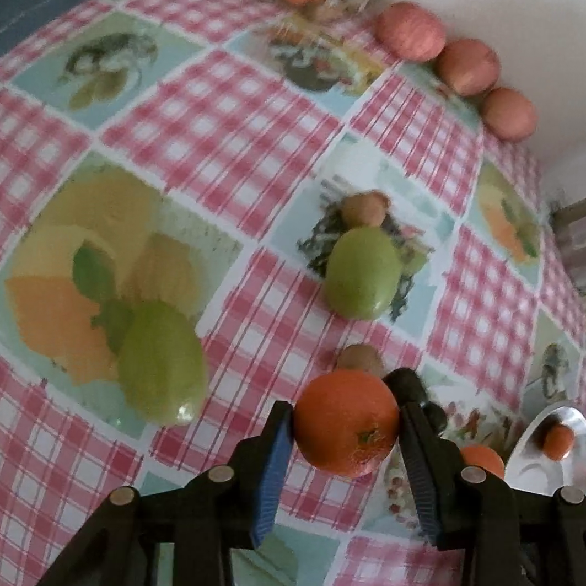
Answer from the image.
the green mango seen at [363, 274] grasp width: 3.9 centimetres
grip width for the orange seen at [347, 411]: 3.6 centimetres
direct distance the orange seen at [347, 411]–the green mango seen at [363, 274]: 8.0 centimetres
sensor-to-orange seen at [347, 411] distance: 10.6 centimetres
